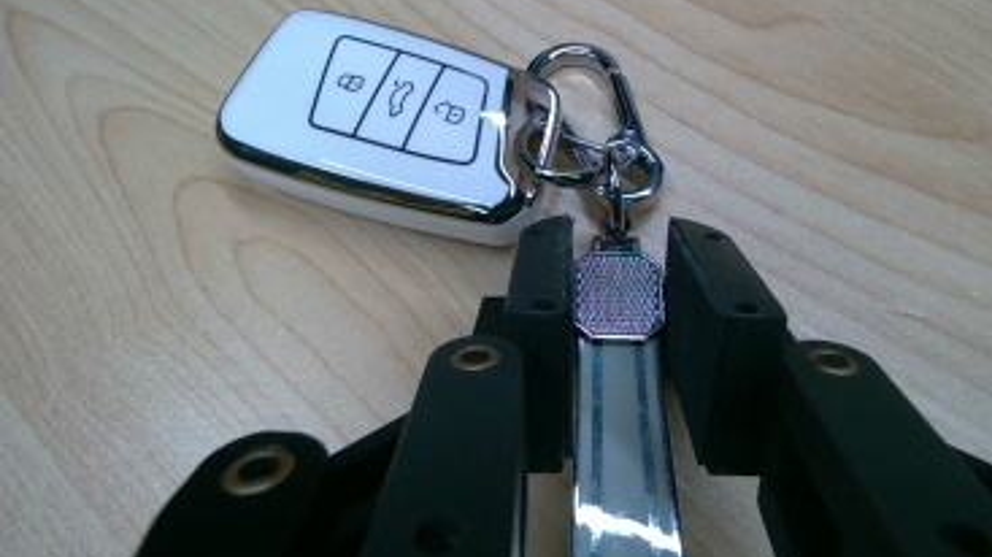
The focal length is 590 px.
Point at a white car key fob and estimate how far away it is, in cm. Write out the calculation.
Location: (377, 120)
Opposite edges: (362, 215), (413, 35)
Apparent span = √((413 − 362)² + (215 − 35)²) = 187 px
True span ≈ 3.8 cm
Depth = focal length × true span ÷ apparent span = 590 × 3.8 ÷ 187 = 12.0 cm
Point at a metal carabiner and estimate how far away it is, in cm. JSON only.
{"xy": [571, 55], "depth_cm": 13.7}
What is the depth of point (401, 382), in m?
0.106
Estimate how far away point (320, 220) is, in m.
0.120
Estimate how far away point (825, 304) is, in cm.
11.3
